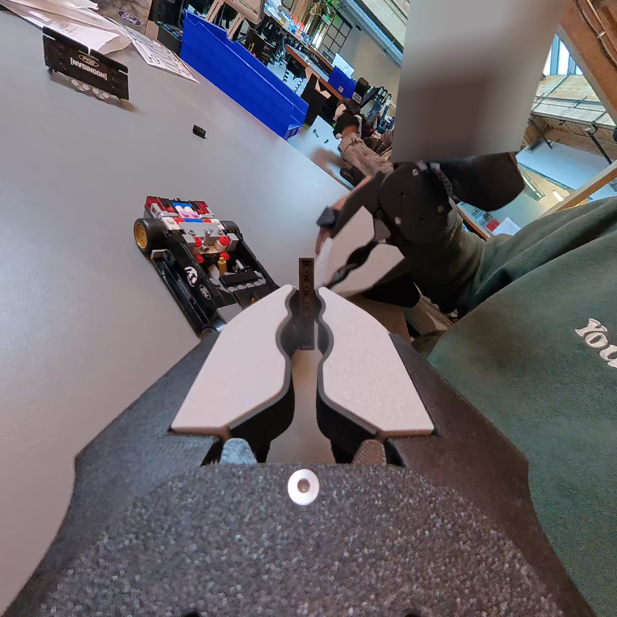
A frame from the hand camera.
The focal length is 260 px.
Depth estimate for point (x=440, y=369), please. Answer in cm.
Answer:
~26.6 centimeters
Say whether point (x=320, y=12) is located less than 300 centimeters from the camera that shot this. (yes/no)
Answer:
No
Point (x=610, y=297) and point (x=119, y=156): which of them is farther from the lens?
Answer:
Point (x=119, y=156)
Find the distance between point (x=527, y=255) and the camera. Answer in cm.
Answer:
~27.6 centimeters
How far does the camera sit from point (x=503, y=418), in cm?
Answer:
~20.1 centimeters
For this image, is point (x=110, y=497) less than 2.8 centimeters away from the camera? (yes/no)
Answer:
No
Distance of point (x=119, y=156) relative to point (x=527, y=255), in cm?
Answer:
~41.7 centimeters
